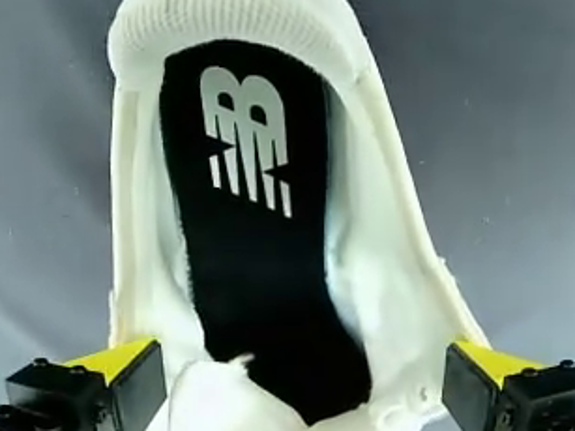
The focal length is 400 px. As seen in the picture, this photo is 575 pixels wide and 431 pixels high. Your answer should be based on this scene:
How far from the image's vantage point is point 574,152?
18.4 cm

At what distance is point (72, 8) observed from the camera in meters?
0.150

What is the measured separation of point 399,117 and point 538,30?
3.68 inches

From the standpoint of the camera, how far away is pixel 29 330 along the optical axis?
216 millimetres

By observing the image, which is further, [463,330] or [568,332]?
[568,332]

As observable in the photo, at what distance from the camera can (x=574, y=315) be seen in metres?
0.229

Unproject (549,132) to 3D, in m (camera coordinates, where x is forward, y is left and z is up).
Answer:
(0.179, -0.143, 0.044)

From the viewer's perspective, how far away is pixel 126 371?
90mm

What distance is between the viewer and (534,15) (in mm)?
156

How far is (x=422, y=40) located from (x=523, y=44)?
0.192 ft

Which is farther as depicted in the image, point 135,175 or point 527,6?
point 527,6

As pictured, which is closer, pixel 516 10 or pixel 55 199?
pixel 516 10

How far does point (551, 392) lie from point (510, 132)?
0.154 metres

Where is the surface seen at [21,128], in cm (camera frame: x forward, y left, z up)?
(17.0, 14.0, 4.3)

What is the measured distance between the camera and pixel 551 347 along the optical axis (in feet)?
0.781

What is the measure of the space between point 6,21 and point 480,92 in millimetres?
246

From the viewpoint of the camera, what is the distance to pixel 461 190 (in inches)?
7.47

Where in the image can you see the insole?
[265, 270]
